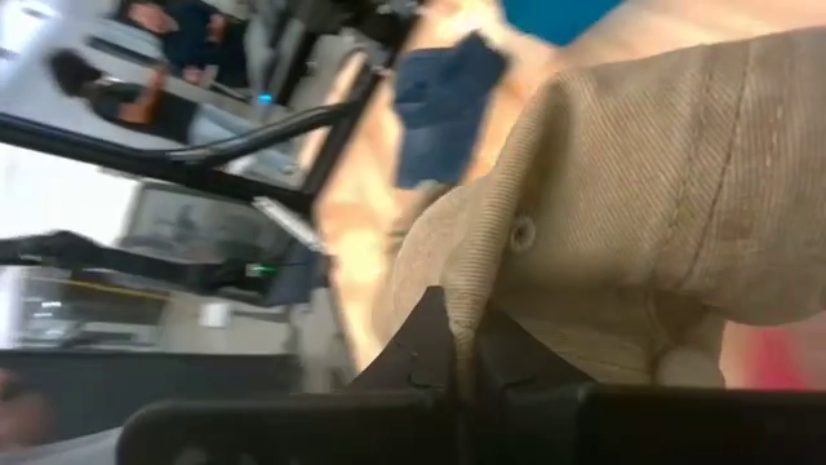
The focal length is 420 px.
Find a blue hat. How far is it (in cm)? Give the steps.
Pixel: (448, 76)
Edges: (406, 187), (462, 40)
Span in pixels = √((462 - 406)² + (187 - 40)²) = 157 px
Physical span ≈ 18.0 cm
Depth = focal length × physical span / span in pixels = 420 × 18.0 / 157 = 48.2 cm
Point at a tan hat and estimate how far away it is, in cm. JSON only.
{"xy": [635, 234], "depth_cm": 10.2}
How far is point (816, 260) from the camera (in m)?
0.10
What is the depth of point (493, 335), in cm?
7.7
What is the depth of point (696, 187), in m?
0.10
